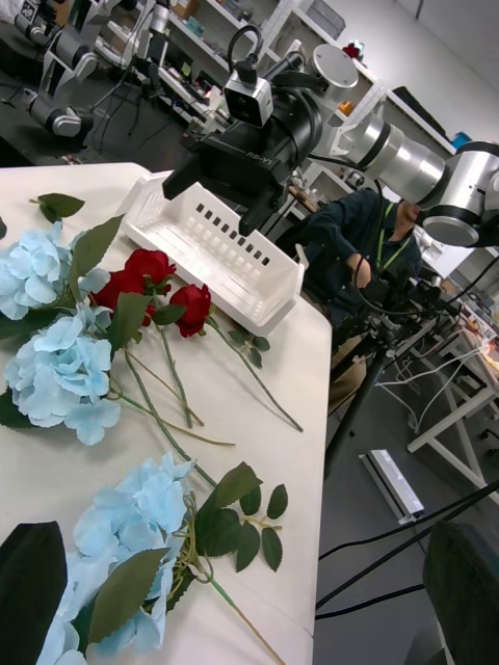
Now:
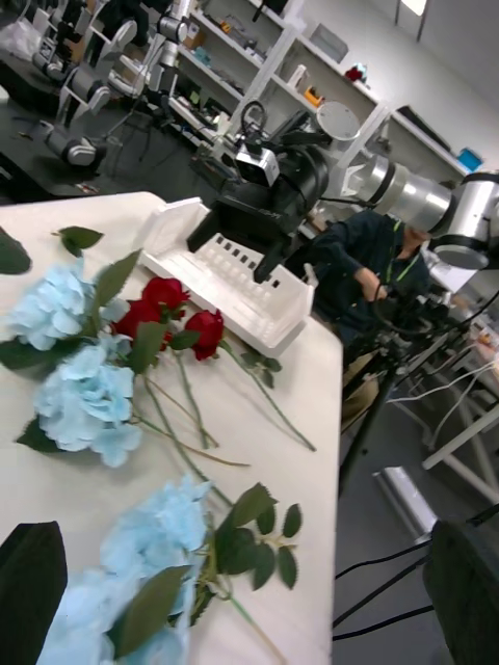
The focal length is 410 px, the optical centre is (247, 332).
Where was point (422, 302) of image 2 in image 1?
[414, 284]
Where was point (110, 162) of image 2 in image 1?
[97, 135]
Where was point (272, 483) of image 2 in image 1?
[257, 463]
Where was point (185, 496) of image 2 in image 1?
[166, 475]
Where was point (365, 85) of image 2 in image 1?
[362, 63]
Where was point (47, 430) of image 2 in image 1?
[18, 405]
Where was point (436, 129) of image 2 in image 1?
[431, 112]
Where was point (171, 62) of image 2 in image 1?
[160, 29]
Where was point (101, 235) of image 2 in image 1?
[82, 203]
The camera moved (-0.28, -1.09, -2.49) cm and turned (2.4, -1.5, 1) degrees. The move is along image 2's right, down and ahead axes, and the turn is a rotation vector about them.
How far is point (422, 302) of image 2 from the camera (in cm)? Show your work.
Same point in image 1: (414, 284)
Lens distortion: small
Corrected for the turn = (414, 284) rotated by (-2.4, 1.5, -1) degrees = (425, 298)
Disparity in y = 298 - 302 = -4 px, too small to triangulate
Depth by eye ≈ 118.4 cm
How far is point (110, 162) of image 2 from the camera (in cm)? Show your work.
Same point in image 1: (97, 135)
Lens distortion: small
Corrected for the turn = (97, 135) rotated by (-2.4, 1.5, -1) degrees = (109, 160)
Disparity in y = 160 - 162 = -2 px, too small to triangulate
Depth by eye ≈ 309.5 cm
